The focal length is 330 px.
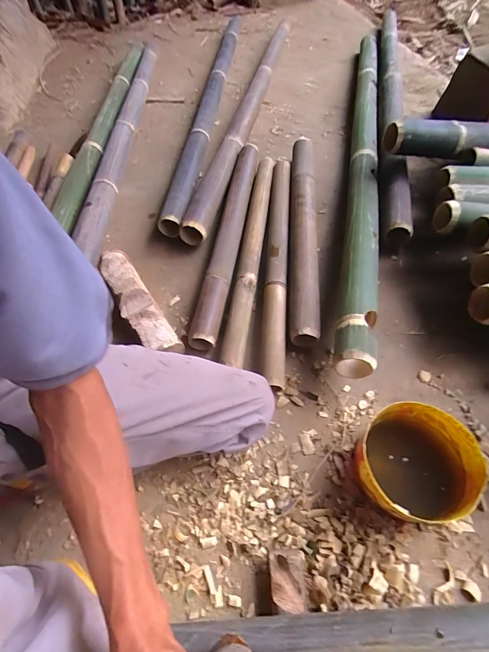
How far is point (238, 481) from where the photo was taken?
538mm

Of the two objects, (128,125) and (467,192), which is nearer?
(467,192)

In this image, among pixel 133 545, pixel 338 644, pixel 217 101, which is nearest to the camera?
pixel 133 545

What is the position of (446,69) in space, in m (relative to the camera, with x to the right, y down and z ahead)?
(0.731, -0.932, 1.209)

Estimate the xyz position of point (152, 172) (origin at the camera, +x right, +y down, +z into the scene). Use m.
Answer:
(-0.288, -0.481, 1.047)

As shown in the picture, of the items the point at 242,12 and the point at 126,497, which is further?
the point at 242,12

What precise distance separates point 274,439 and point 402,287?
0.411m

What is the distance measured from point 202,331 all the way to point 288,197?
465 mm

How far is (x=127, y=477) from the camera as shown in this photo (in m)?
0.305

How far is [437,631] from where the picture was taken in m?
0.356

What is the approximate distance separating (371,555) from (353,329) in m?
0.321

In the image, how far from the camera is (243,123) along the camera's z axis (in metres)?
1.159

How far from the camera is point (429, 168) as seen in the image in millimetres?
821

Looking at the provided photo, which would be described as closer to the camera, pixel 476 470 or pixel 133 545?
pixel 133 545

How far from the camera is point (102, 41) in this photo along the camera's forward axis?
6.255 ft

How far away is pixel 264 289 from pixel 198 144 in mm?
657

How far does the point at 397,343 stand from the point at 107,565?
0.566 metres

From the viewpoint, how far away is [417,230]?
2.501ft

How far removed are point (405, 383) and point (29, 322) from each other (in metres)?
0.576

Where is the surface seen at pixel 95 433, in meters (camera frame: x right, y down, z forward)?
(-0.132, 0.095, 0.296)

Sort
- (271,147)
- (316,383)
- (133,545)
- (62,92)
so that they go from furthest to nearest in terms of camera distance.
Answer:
(62,92) > (271,147) > (316,383) > (133,545)

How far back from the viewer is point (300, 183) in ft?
2.774

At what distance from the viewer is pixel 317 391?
1.980 feet
